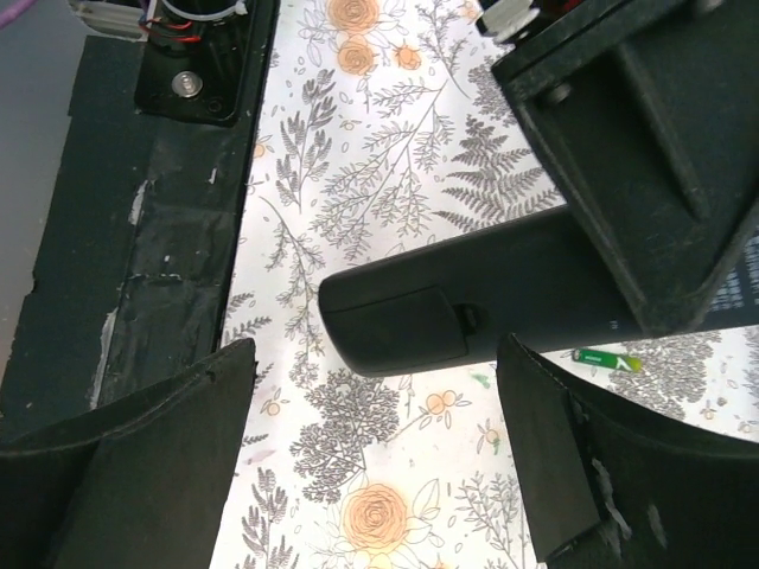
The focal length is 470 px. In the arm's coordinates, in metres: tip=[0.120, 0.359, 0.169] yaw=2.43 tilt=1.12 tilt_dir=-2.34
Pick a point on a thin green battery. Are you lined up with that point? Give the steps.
Thin green battery: pixel (629, 364)
Going straight down, the gripper lands at: (368, 357)
Offset right in the picture ≈ 0.182 m
Offset up in the picture ≈ 0.008 m
Picture right, in the arm's axes = (cos(yaw), sin(yaw)) = (cos(2.43), sin(2.43)) = (-0.757, 0.653)
Picture up, in the arm's axes = (-sin(yaw), cos(yaw)) = (-0.653, -0.757)
Move = offset right · picture right + offset up · picture up = 0.182 · (-0.757, 0.653) + 0.008 · (-0.653, -0.757) = (-0.143, 0.113) m
Goal = tip + move = (0.120, 0.359) + (-0.143, 0.113) = (-0.023, 0.472) m
Length of the move = √((-0.143)² + 0.113²) = 0.182 m
Lined up (within 0.02 m)? 0.182 ≥ 0.02, so no
